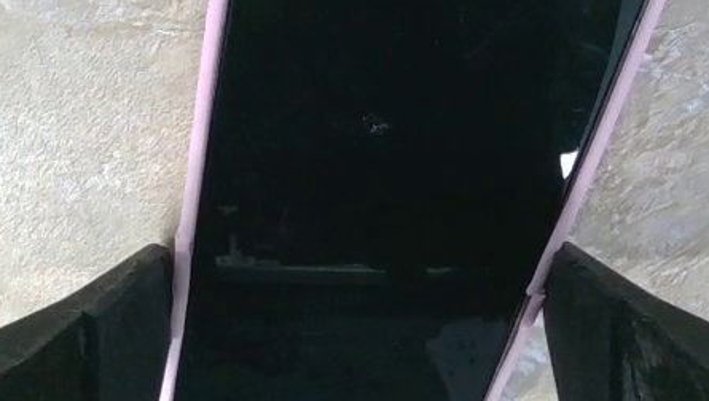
distance camera to the point at <19, 99> (centimetres): 14
Distance (the point at <301, 180>, the point at <705, 347>) (centimetres): 8
d(the point at <19, 99>, the point at <359, 260>) (centimetres): 7
